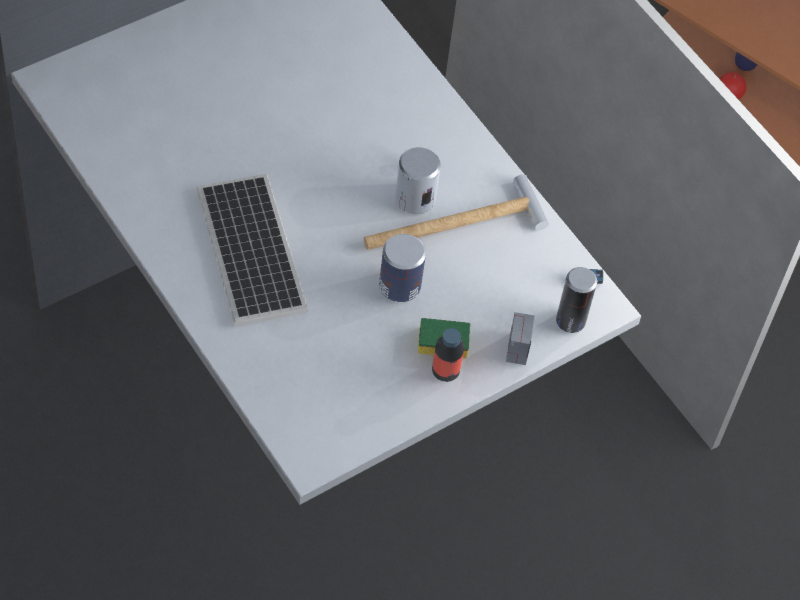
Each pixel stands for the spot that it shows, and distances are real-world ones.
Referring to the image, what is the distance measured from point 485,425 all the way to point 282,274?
94.1cm

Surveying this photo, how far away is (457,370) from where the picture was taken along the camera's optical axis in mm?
3312

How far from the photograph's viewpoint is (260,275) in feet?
11.17

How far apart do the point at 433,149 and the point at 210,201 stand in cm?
43.1

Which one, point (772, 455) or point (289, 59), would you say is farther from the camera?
point (772, 455)

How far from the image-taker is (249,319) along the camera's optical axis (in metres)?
3.35

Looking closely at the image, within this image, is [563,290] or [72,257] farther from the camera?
[72,257]

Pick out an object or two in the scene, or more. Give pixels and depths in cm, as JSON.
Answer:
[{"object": "hammer", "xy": [472, 216], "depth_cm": 349.9}, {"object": "can", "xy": [417, 180], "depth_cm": 343.2}]

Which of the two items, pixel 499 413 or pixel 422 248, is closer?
pixel 422 248

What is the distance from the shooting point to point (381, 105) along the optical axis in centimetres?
365.6

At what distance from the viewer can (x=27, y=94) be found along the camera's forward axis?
360.8 centimetres

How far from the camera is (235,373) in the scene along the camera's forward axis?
330.8 cm

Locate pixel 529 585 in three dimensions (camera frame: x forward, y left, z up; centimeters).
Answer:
(400.5, -26.5, -58.5)

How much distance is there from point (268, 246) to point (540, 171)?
1.07m

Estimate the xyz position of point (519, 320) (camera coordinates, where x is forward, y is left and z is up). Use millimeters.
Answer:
(3329, -204, -35)

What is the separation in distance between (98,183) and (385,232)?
0.53m

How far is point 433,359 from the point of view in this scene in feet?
10.88

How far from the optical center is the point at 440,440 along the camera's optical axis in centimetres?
417.9
